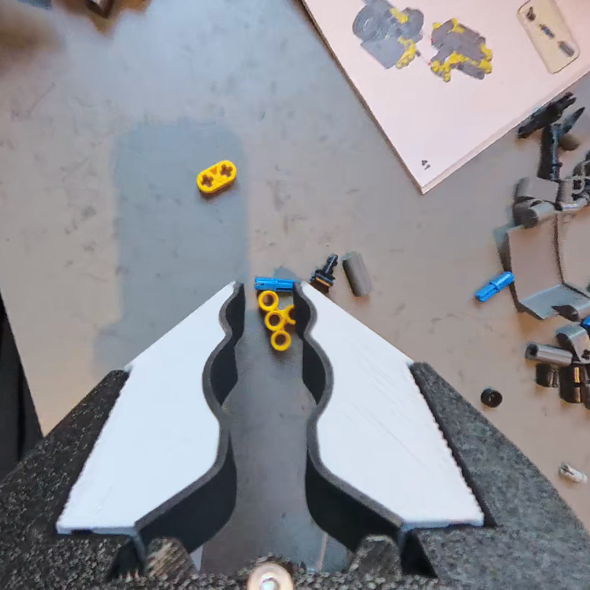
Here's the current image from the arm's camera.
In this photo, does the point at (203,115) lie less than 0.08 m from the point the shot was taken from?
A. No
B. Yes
A
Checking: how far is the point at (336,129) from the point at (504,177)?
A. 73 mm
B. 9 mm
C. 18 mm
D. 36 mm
A
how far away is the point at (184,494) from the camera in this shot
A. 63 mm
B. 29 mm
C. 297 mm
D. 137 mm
A
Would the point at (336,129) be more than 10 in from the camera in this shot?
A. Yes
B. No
B
